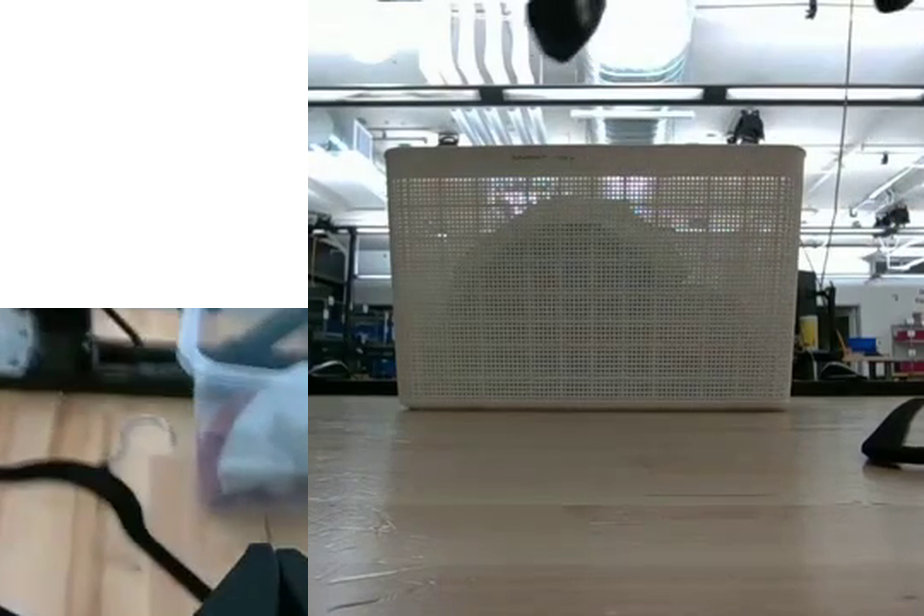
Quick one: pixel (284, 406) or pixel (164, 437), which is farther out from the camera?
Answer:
pixel (164, 437)
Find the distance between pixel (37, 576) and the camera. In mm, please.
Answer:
410 millimeters
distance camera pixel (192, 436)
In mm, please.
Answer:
534 millimeters
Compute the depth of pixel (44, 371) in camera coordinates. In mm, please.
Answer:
555 millimeters
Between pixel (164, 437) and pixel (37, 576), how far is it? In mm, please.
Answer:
183 millimeters
